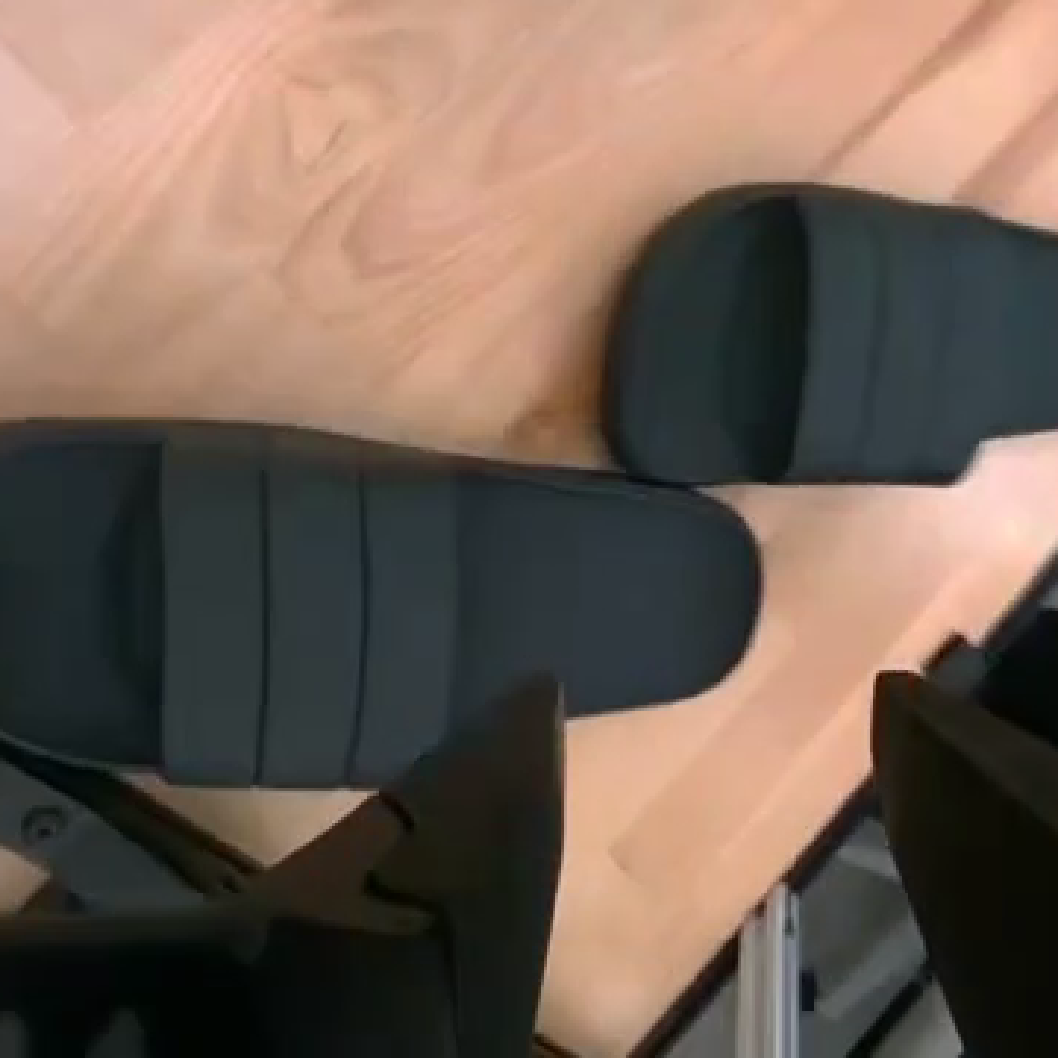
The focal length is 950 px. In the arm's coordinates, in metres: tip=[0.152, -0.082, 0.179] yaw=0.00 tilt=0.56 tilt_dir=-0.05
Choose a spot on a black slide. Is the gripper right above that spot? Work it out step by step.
Black slide: at (856, 333)
Spot straight below the gripper: (309, 395)
Gap right in the image ≈ 0.150 m
Gap up in the image ≈ 0.012 m
Image right, in the arm's axes = (cos(yaw), sin(yaw)) = (cos(0.00), sin(0.00)) = (1.000, 0.000)
Image up, in the arm's axes = (-sin(yaw), cos(yaw)) = (0.000, 1.000)
Move = gap right × image right + gap up × image up = 0.150 × (1.000, 0.000) + 0.012 × (0.000, 1.000) = (0.150, 0.012) m
New position = tip + move = (0.152, -0.082) + (0.150, 0.012) = (0.302, -0.070) m
Length of the move = √(0.150² + 0.012²) = 0.150 m
Lined up (within 0.02 m)? 0.150 ≥ 0.02, so no
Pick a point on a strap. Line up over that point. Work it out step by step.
Strap: at (407, 498)
Spot straight below the gripper: (309, 395)
Gap right in the image ≈ 0.008 m
Gap up in the image ≈ -0.016 m
Image right, in the arm's axes = (cos(yaw), sin(yaw)) = (cos(0.00), sin(0.00)) = (1.000, 0.000)
Image up, in the arm's axes = (-sin(yaw), cos(yaw)) = (0.000, 1.000)
Move = gap right × image right + gap up × image up = 0.008 × (1.000, 0.000) + (-0.016) × (0.000, 1.000) = (0.008, -0.016) m
New position = tip + move = (0.152, -0.082) + (0.008, -0.016) = (0.160, -0.098) m
Length of the move = √(0.008² + (-0.016)²) = 0.018 m
Lined up already (within 0.02 m)? 0.018 < 0.02, so yes
